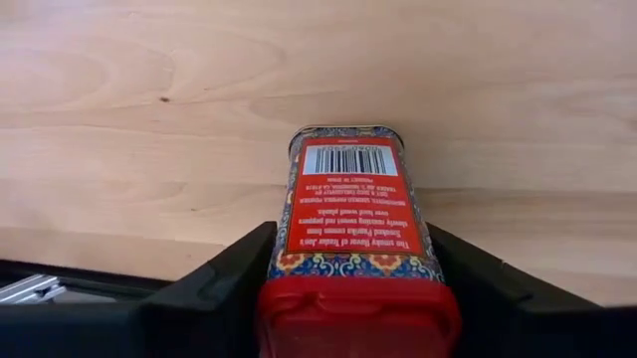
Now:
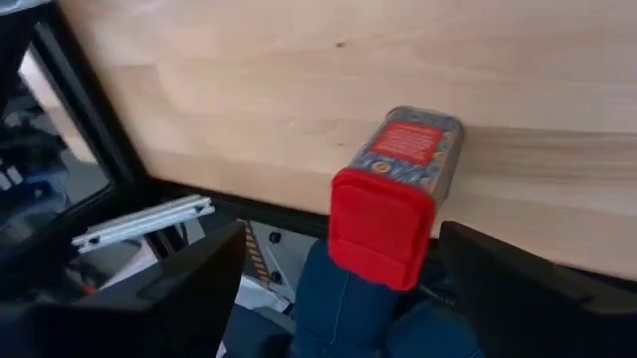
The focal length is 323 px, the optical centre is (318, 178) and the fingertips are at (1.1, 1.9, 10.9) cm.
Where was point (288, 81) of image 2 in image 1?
[115, 140]
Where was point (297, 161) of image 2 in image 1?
[149, 230]
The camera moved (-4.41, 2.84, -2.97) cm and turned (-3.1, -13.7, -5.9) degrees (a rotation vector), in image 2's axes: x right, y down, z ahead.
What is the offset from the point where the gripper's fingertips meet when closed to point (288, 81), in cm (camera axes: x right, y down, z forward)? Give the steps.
Match in image 1: (115, 140)
Lens distortion: small
Corrected for the turn = (115, 140) rotated by (3.1, 13.7, 5.9) degrees = (214, 112)
Parallax in x = 214 - 288 = -74 px
Pixels from centre = 214 - 318 = -104 px
Depth = (focal length × move right - pixels from centre × move ahead) / parallax = (323 × (-4.41) - (-104) × (-2.97)) / (-74) = (-1424.43 - 308.88) / (-74) = -1733.31 / (-74) = 23.4 cm
Right of the camera = (x - centre x) × depth / focal length = (288 - 318) × 23.4 / 323 = -2.2 cm
Down from the camera = (y - centre y) × depth / focal length = (81 - 178) × 23.4 / 323 = -7.0 cm
From the fingertips = (right, down, depth) - fingertips = (-2.2, -7.0, 23.4) - (1.1, 1.9, 10.9) = (-3.3, -8.9, 12.5) cm
Would the fingertips close on that exact spot? no
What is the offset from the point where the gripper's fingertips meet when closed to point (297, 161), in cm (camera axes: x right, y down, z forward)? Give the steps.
Match in image 1: (149, 230)
Lens distortion: small
Corrected for the turn = (149, 230) rotated by (3.1, 13.7, 5.9) degrees = (235, 196)
Parallax in x = 235 - 297 = -62 px
Pixels from centre = 235 - 318 = -83 px
Depth = (focal length × move right - pixels from centre × move ahead) / parallax = (323 × (-4.41) - (-83) × (-2.97)) / (-62) = (-1424.43 - 246.51) / (-62) = -1670.94 / (-62) = 27.0 cm
Right of the camera = (x - centre x) × depth / focal length = (297 - 318) × 27.0 / 323 = -1.8 cm
Down from the camera = (y - centre y) × depth / focal length = (161 - 178) × 27.0 / 323 = -1.4 cm
From the fingertips = (right, down, depth) - fingertips = (-1.8, -1.4, 27.0) - (1.1, 1.9, 10.9) = (-2.9, -3.3, 16.1) cm
Would the fingertips close on that exact spot? no
